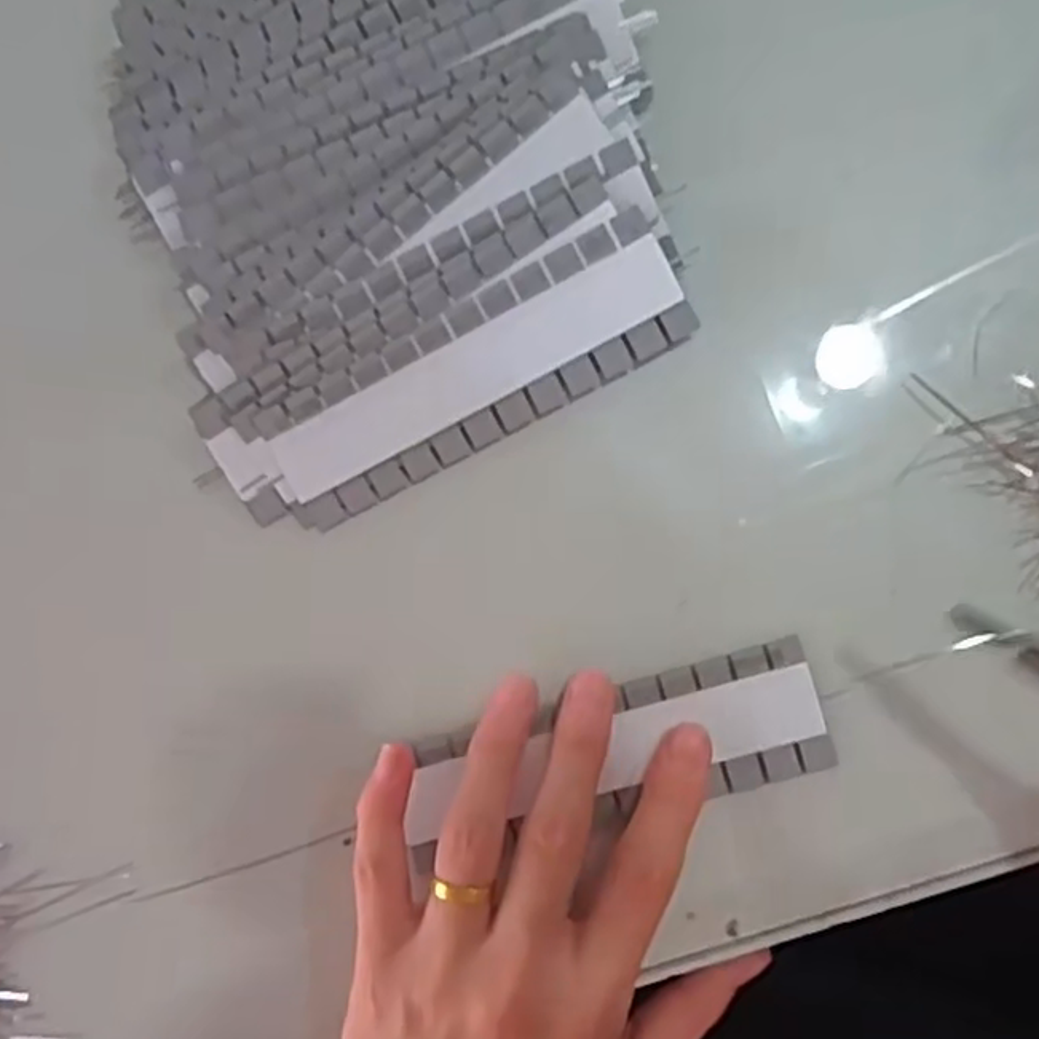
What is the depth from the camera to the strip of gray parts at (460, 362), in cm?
28.6
